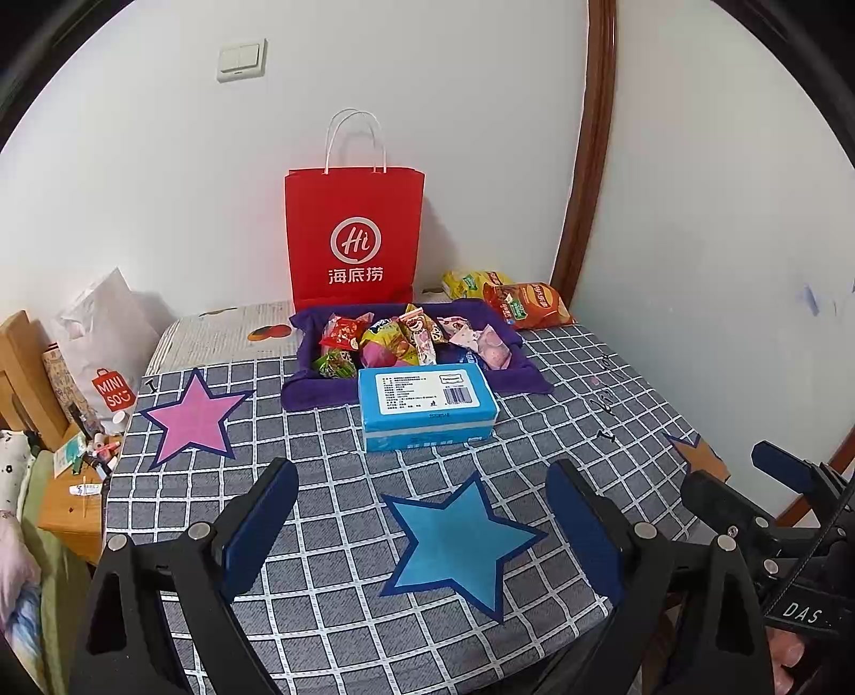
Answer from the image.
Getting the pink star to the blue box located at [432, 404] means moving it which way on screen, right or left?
right
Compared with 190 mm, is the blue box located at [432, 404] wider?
no
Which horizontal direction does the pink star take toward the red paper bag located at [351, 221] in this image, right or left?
right
